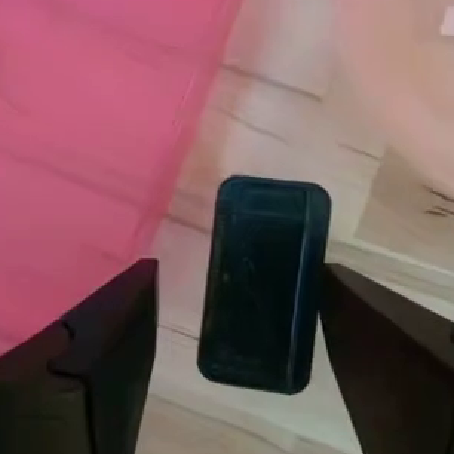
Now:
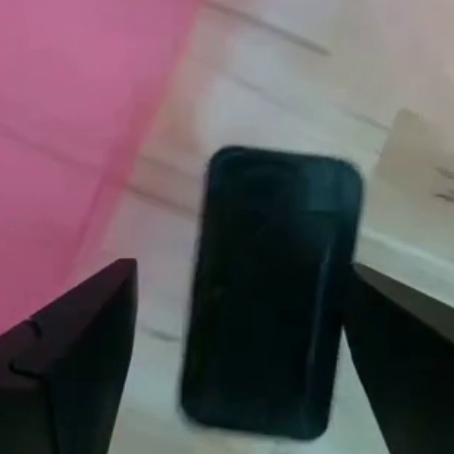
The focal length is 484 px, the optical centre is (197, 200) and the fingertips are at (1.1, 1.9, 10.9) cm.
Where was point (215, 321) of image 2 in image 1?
[221, 299]
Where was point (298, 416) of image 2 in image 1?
[286, 376]
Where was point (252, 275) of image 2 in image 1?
[248, 267]
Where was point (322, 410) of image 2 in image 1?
[304, 370]
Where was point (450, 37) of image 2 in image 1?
[424, 81]
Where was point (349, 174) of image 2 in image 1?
[320, 193]
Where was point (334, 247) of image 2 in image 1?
[309, 248]
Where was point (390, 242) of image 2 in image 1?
[385, 252]
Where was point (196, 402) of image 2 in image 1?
[209, 362]
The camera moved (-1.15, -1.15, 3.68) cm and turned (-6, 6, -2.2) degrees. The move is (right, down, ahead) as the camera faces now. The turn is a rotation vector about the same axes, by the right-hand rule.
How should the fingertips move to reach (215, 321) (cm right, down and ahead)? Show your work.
Same point in image 1: (221, 299)
Lens distortion: small
Corrected for the turn = (221, 299) rotated by (6, -6, 2.2) degrees = (167, 247)
Shift in y = 247 - 321 = -74 px
Pixels from centre = 247 - 200 = 47 px
Depth = (focal length × move down - pixels from centre × move ahead) / shift = (484 × (-1.15) - 47 × 3.68) / (-74) = (-556.6 - 172.96) / (-74) = -729.56 / (-74) = 9.9 cm
Right of the camera = (x - centre x) × depth / focal length = (215 - 197) × 9.9 / 484 = 0.4 cm
Down from the camera = (y - centre y) × depth / focal length = (321 - 200) × 9.9 / 484 = 2.5 cm
From the fingertips = (right, down, depth) - fingertips = (0.4, 2.5, 9.9) - (1.1, 1.9, 10.9) = (-0.7, 0.6, -1.0) cm
Between the fingers? yes
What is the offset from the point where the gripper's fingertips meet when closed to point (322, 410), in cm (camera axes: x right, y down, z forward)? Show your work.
Same point in image 1: (304, 370)
Lens distortion: small
Corrected for the turn = (304, 370) rotated by (6, -6, 2.2) degrees = (244, 315)
Shift in y = 315 - 410 = -95 px
Pixels from centre = 315 - 200 = 115 px
Depth = (focal length × move down - pixels from centre × move ahead) / shift = (484 × (-1.15) - 115 × 3.68) / (-95) = (-556.6 - 423.2) / (-95) = -979.8 / (-95) = 10.3 cm
Right of the camera = (x - centre x) × depth / focal length = (322 - 197) × 10.3 / 484 = 2.7 cm
Down from the camera = (y - centre y) × depth / focal length = (410 - 200) × 10.3 / 484 = 4.5 cm
From the fingertips = (right, down, depth) - fingertips = (2.7, 4.5, 10.3) - (1.1, 1.9, 10.9) = (1.6, 2.6, -0.6) cm
Between the fingers? no
